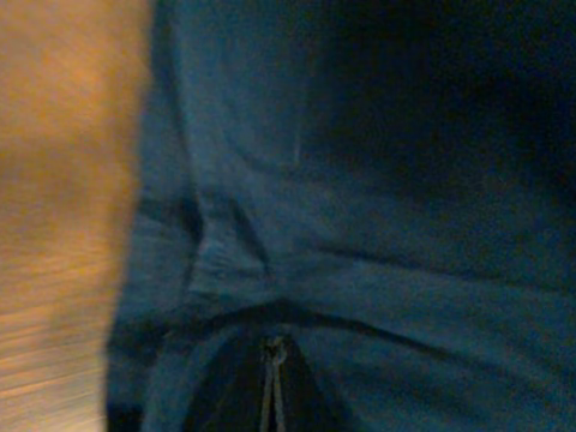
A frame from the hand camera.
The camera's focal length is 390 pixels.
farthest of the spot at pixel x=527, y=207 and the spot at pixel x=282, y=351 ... The spot at pixel x=527, y=207.
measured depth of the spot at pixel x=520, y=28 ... 18.7 centimetres.
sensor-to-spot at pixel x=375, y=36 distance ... 18.1 centimetres.
